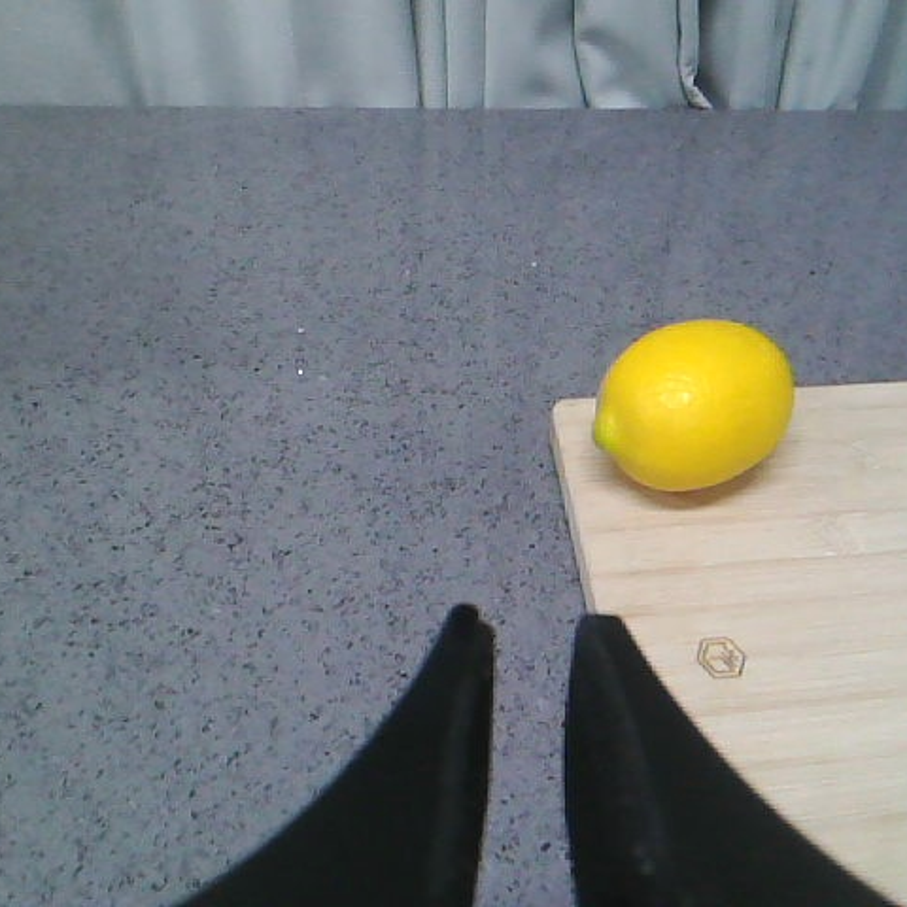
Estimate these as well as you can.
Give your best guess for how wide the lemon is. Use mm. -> I'd estimate 77 mm.
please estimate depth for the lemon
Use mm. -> 347 mm or so.
